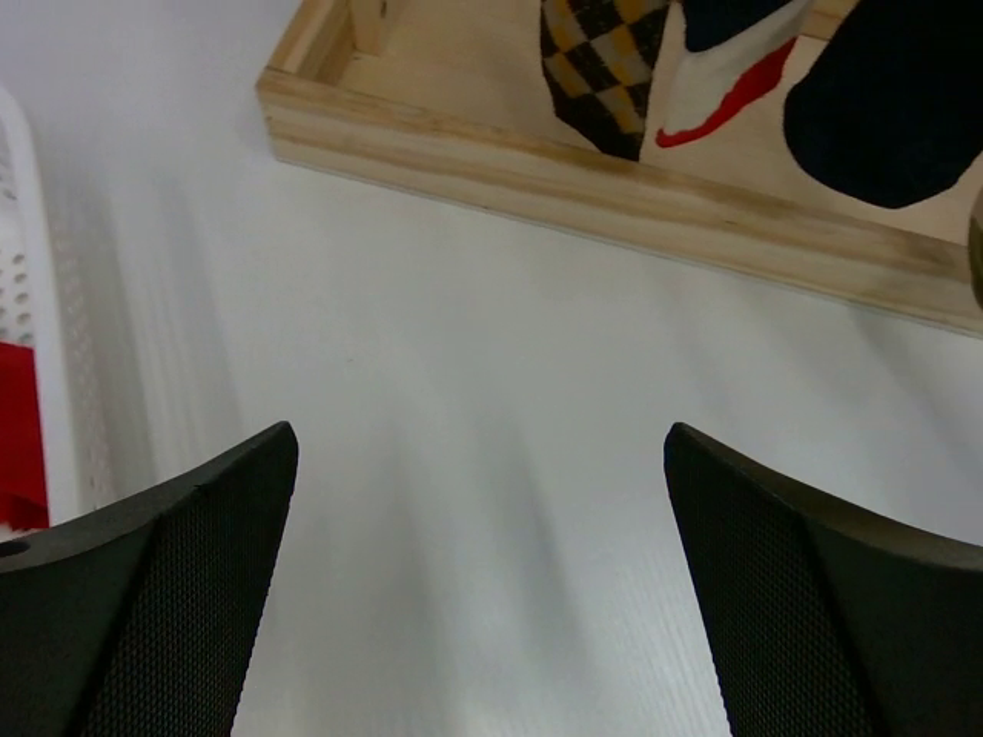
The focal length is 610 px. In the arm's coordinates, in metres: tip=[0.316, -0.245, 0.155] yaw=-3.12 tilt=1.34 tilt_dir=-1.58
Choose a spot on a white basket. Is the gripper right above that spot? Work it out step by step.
White basket: pixel (42, 310)
Where the gripper would land: (451, 546)
Gap right in the image ≈ -0.147 m
Gap up in the image ≈ 0.061 m
Image right, in the arm's axes = (cos(yaw), sin(yaw)) = (cos(-3.12), sin(-3.12)) = (-1.000, -0.022)
Image up, in the arm's axes = (-sin(yaw), cos(yaw)) = (0.022, -1.000)
Move = gap right × image right + gap up × image up = -0.147 × (-1.000, -0.022) + 0.061 × (0.022, -1.000) = (0.148, -0.058) m
Goal = tip + move = (0.316, -0.245) + (0.148, -0.058) = (0.464, -0.303) m
Length of the move = √(0.148² + (-0.058)²) = 0.159 m
Lined up (within 0.02 m)? 0.159 ≥ 0.02, so no
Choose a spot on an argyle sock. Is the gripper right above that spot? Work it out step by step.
Argyle sock: pixel (599, 45)
Where the gripper would land: (451, 546)
Gap right in the image ≈ 0.055 m
Gap up in the image ≈ 0.196 m
Image right, in the arm's axes = (cos(yaw), sin(yaw)) = (cos(-3.12), sin(-3.12)) = (-1.000, -0.022)
Image up, in the arm's axes = (-sin(yaw), cos(yaw)) = (0.022, -1.000)
Move = gap right × image right + gap up × image up = 0.055 × (-1.000, -0.022) + 0.196 × (0.022, -1.000) = (-0.051, -0.197) m
Goal = tip + move = (0.316, -0.245) + (-0.051, -0.197) = (0.265, -0.442) m
Length of the move = √((-0.051)² + (-0.197)²) = 0.203 m
Lined up (within 0.02 m)? 0.203 ≥ 0.02, so no
